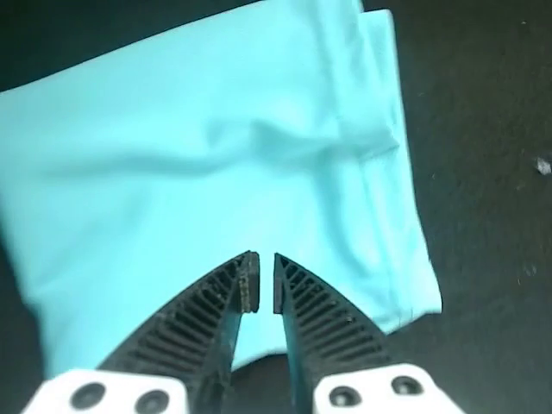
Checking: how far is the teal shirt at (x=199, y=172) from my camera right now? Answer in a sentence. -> The teal shirt at (x=199, y=172) has a depth from the camera of 0.184 metres.
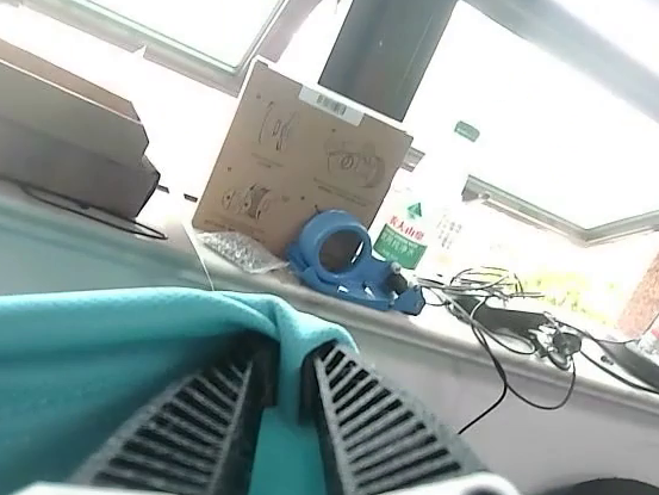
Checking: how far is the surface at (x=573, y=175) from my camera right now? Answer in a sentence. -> The surface at (x=573, y=175) has a depth from the camera of 1.061 metres.
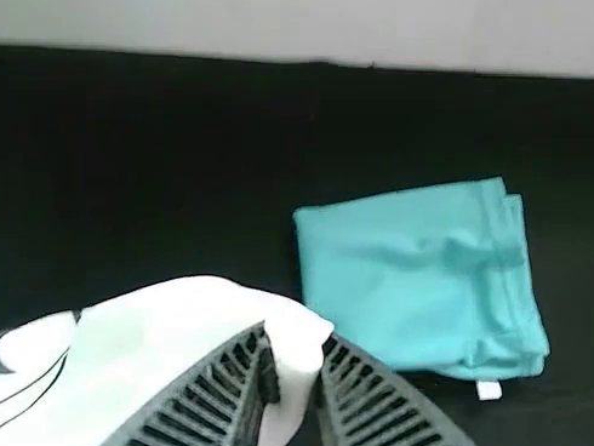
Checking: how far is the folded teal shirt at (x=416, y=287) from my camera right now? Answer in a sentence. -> The folded teal shirt at (x=416, y=287) has a depth from the camera of 0.399 metres.
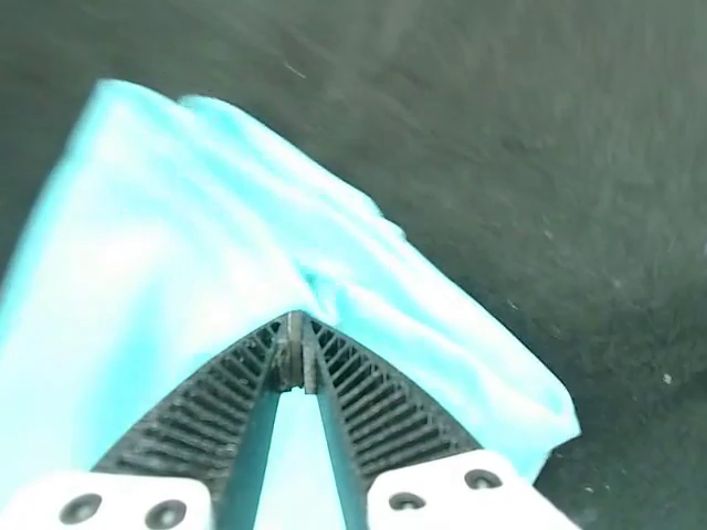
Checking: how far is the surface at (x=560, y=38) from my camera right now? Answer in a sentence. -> The surface at (x=560, y=38) has a depth from the camera of 0.141 metres.
